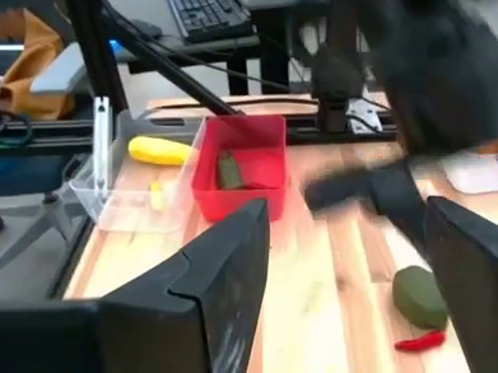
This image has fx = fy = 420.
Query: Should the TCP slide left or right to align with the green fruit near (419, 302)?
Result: Right.
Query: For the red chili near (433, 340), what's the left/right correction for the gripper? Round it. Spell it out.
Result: Five inches to the right.
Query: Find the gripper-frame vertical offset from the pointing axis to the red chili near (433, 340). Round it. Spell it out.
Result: Eleven inches down.
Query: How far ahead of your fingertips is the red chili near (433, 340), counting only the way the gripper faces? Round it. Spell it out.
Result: Nine inches.
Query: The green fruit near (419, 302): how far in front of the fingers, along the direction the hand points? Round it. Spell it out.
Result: Ten inches.
